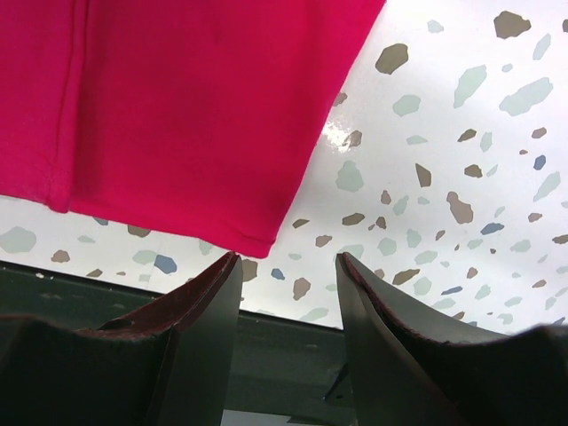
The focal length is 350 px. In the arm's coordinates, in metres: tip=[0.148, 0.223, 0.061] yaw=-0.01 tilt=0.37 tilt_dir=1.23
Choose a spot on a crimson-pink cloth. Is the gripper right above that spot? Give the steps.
Crimson-pink cloth: at (170, 115)
Where the gripper would land: (277, 204)
Gap right in the picture ≈ -0.048 m
Gap up in the picture ≈ 0.052 m
Picture right, in the arm's axes = (cos(yaw), sin(yaw)) = (cos(-0.01), sin(-0.01)) = (1.000, -0.010)
Picture up, in the arm's axes = (-sin(yaw), cos(yaw)) = (0.010, 1.000)
Move = gap right × picture right + gap up × picture up = -0.048 × (1.000, -0.010) + 0.052 × (0.010, 1.000) = (-0.047, 0.052) m
Target = tip + move = (0.148, 0.223) + (-0.047, 0.052) = (0.101, 0.275) m
Length of the move = √((-0.047)² + 0.052²) = 0.070 m
Lined up (within 0.02 m)? 0.070 ≥ 0.02, so no
